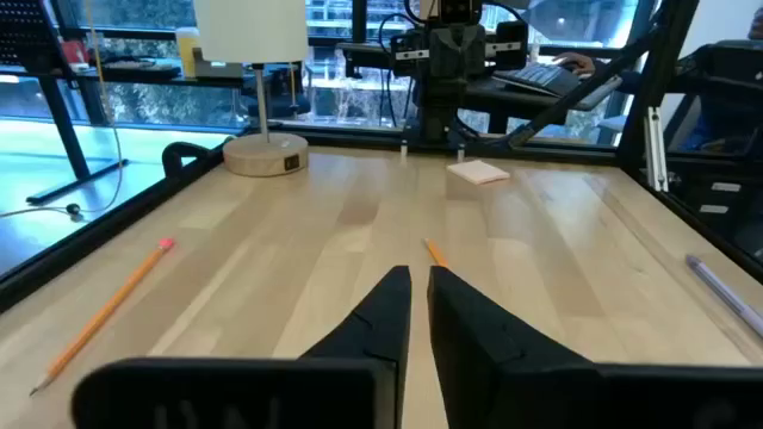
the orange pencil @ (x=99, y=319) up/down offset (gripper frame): Down 0.13 m.
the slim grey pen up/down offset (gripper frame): Down 0.15 m.
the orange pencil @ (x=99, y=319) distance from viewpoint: 0.32 m.
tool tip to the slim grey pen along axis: 0.21 m.
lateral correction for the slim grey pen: Right 0.33 m.
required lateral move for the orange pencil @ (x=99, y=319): Left.
